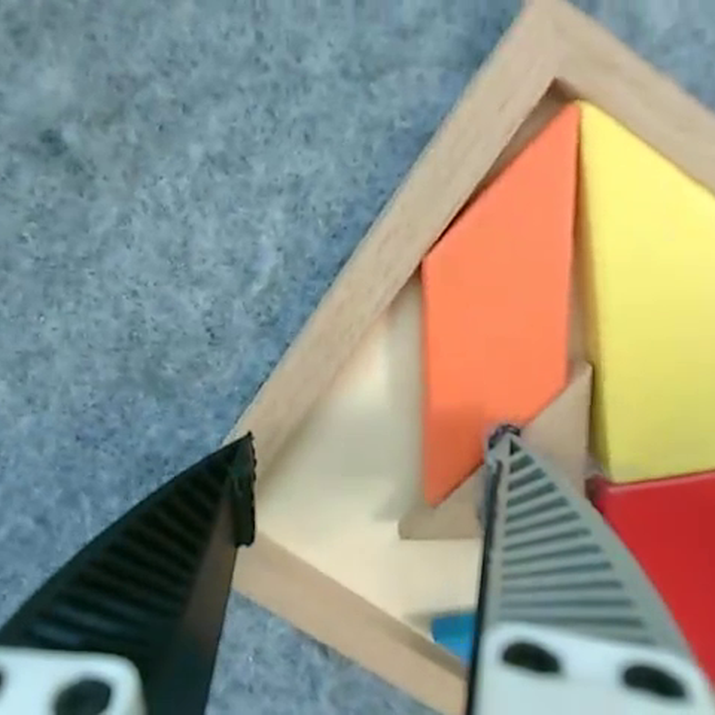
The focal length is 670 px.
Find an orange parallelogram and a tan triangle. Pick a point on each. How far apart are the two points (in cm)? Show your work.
Orange parallelogram: pixel (496, 274), depth ≈ 11.7 cm
Tan triangle: pixel (556, 432), depth ≈ 12.4 cm
Gap in the image plane ≈ 3.1 cm
Depth gap = 12.4 - 11.7 = 0.7 cm
Straight-line distance = √(gap in the image plane² + depth gap²) = √(3.1² + 0.7²) = 3.2 cm
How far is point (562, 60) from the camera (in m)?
0.108
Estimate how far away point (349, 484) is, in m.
0.139
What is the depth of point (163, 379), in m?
0.136
